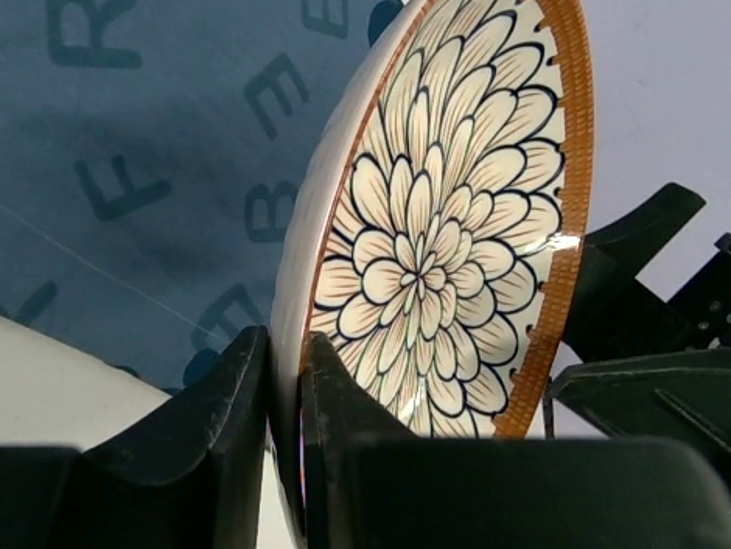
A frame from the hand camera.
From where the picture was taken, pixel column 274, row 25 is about 17.1 inches away.
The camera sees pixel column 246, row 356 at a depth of 4.7 inches.
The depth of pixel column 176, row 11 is 14.5 inches.
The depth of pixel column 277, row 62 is 17.3 inches.
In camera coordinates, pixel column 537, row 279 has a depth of 10.8 inches.
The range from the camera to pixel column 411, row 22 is 5.6 inches.
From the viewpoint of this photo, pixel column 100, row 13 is 12.9 inches away.
